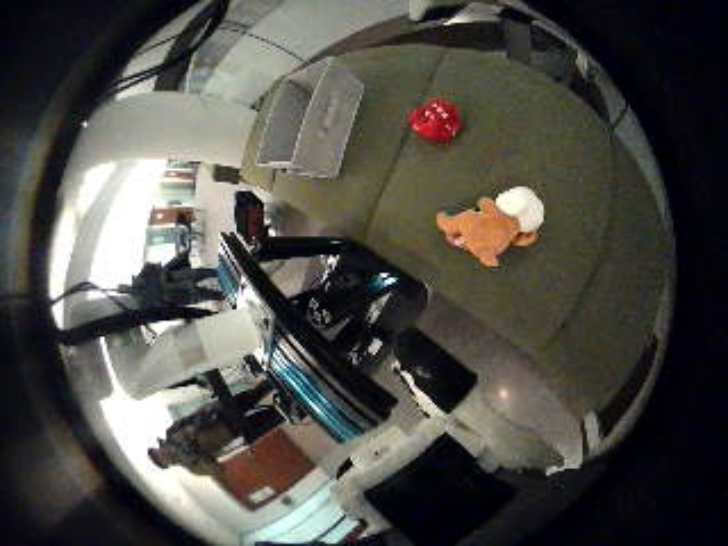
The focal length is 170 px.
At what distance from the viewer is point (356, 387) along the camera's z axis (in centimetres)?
21.2

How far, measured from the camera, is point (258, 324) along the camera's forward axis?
11.35 inches

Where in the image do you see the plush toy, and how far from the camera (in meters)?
(490, 224), 0.230 meters

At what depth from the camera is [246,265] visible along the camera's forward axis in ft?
1.170

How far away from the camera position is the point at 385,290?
451mm

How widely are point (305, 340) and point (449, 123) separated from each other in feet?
1.656

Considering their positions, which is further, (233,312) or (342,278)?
(342,278)

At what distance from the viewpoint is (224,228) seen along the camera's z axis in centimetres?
263.1

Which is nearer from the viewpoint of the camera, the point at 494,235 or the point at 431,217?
the point at 494,235

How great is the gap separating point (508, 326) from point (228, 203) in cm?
365.3

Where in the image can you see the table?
(567, 183)

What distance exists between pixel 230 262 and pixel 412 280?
1.759 ft

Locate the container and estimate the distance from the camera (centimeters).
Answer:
[308,117], 31.6 centimeters

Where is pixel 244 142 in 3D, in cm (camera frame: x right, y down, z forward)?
(-98.0, -106.6, 103.8)

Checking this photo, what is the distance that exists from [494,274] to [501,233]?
0.419 ft

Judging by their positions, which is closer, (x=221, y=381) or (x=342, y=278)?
(x=342, y=278)

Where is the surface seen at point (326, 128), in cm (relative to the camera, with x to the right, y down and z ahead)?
(-9.1, -37.3, 36.9)

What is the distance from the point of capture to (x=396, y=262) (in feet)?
1.454

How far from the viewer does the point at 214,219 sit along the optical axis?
305.2 centimetres

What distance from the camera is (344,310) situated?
0.296m

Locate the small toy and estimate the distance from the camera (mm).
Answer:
[435,119], 267 mm
